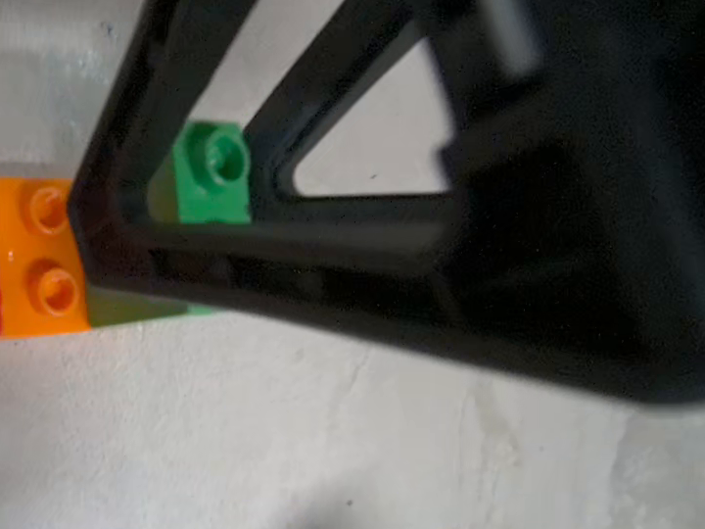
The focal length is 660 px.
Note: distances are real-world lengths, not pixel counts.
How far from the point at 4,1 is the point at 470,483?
0.188m

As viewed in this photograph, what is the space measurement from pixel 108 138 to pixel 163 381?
69 millimetres

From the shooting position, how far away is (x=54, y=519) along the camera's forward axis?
0.125 meters

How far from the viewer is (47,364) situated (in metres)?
0.129

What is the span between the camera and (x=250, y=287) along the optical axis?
8.6 centimetres

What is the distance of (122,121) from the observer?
0.096 meters

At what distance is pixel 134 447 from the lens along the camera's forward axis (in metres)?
0.142

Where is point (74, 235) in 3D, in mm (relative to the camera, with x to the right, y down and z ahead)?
(-47, -5, 106)

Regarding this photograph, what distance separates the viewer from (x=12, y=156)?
5.10 inches

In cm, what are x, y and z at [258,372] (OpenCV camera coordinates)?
(-2.4, 2.6, 17.2)

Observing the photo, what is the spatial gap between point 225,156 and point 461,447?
0.462 feet

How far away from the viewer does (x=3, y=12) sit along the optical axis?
133 mm

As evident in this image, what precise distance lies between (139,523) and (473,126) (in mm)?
116

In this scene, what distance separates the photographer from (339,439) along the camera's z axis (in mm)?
189

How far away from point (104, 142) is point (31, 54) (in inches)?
2.22

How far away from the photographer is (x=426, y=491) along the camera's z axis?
213 millimetres

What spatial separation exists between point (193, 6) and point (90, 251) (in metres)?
0.044

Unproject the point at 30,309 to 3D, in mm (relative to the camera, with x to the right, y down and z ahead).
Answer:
(-53, 6, 101)
